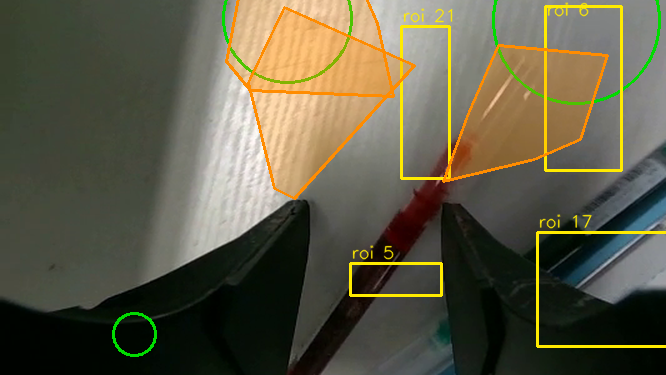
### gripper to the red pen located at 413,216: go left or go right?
I'm going with right.

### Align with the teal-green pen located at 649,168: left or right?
I'd say right.

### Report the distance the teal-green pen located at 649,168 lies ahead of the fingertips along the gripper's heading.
The teal-green pen located at 649,168 is 0.3 inches ahead.

